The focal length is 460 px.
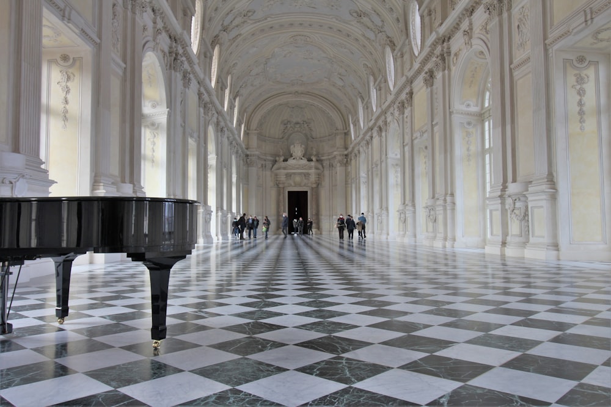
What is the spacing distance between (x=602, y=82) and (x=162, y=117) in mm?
10632

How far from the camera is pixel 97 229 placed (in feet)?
8.69

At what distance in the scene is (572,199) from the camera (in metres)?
8.33

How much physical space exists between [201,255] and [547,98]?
8.00 m

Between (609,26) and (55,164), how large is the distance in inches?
384

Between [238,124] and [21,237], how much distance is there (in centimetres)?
2940

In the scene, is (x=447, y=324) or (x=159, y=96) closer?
(x=447, y=324)

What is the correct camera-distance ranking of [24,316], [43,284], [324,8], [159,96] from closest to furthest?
[24,316]
[43,284]
[159,96]
[324,8]

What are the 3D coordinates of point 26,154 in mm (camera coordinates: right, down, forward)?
(-3609, -632, 5953)

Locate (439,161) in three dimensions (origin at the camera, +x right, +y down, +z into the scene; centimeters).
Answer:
(411, -129, 1409)

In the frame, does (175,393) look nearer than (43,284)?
Yes

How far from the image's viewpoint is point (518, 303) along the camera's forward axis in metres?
3.84

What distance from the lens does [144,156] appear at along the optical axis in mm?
13094

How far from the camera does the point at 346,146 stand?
35375 mm

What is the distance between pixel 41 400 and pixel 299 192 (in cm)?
3579

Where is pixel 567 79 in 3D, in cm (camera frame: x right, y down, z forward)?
(484, -230, 850)

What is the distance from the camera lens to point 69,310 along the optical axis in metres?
3.65

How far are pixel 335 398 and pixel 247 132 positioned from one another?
33985mm

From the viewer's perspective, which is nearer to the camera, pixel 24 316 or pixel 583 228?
pixel 24 316

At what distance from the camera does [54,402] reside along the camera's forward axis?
5.79 ft

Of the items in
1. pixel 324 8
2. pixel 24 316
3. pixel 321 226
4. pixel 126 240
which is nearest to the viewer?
pixel 126 240

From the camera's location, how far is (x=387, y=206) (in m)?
22.0

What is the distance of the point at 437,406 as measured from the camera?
67.1 inches
